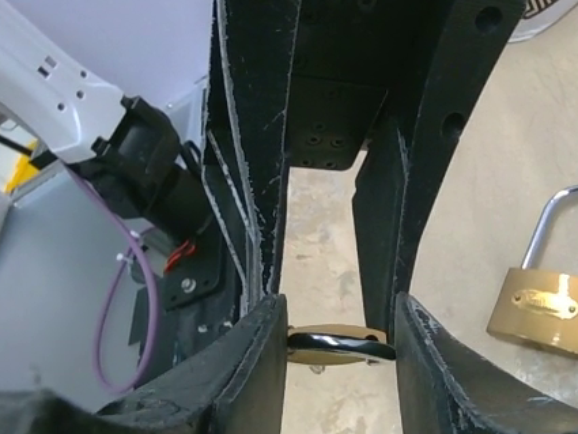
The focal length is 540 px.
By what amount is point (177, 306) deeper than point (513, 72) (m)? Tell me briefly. Point (177, 306) sits 0.074 m further back.
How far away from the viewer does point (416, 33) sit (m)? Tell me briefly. The depth is 0.162 m.
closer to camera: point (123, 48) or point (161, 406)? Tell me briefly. Point (161, 406) is nearer the lens.
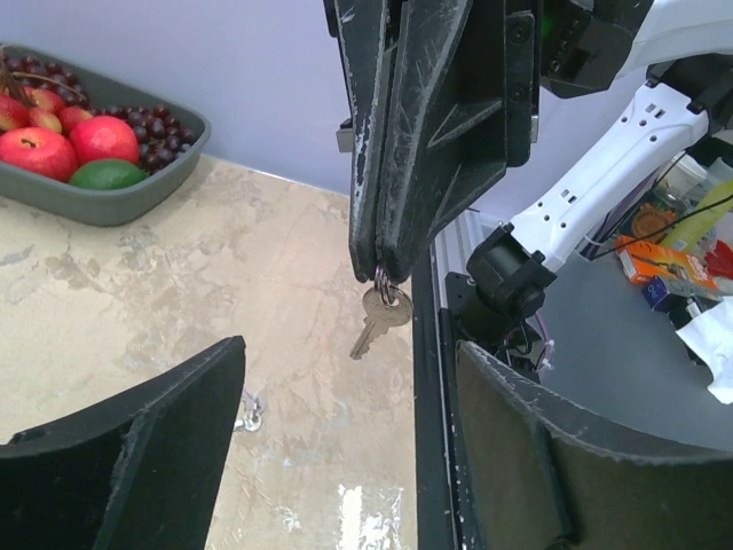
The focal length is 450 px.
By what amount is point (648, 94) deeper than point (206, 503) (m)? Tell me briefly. Point (648, 94) sits 0.302 m further back.
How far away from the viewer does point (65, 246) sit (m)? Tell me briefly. The depth is 0.491 m.
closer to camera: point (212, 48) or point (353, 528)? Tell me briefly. Point (353, 528) is nearer the lens.
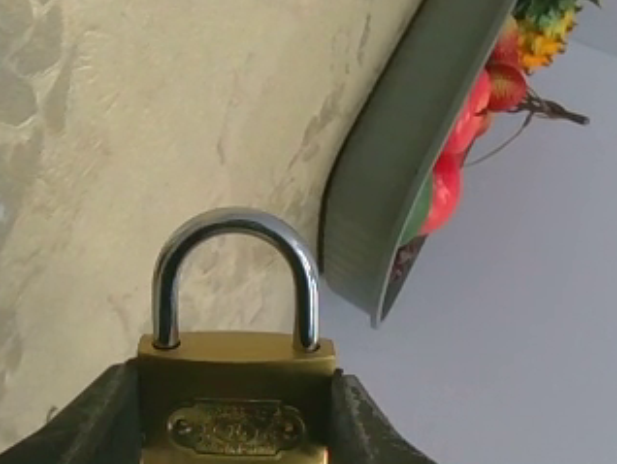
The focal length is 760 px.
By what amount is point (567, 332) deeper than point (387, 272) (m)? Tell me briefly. Point (567, 332) sits 0.208 m further back.
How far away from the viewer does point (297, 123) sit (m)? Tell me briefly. The depth is 0.406 m.
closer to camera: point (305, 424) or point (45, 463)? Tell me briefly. Point (45, 463) is nearer the lens.
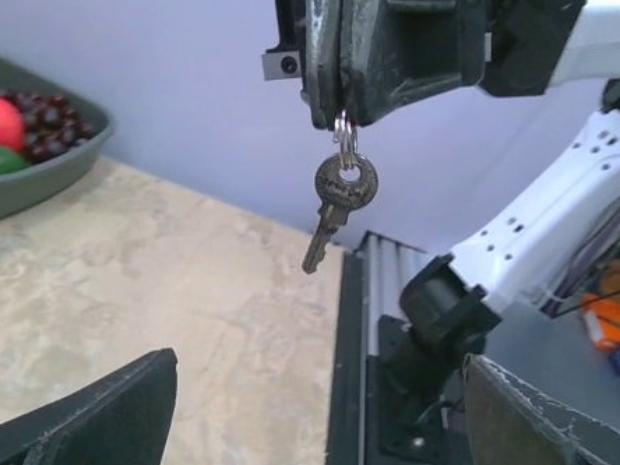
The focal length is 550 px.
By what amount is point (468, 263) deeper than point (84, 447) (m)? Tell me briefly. Point (468, 263) sits 0.393 m further back.
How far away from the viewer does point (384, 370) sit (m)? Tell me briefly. The depth is 0.569 m.
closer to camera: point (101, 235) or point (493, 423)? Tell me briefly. Point (493, 423) is nearer the lens.
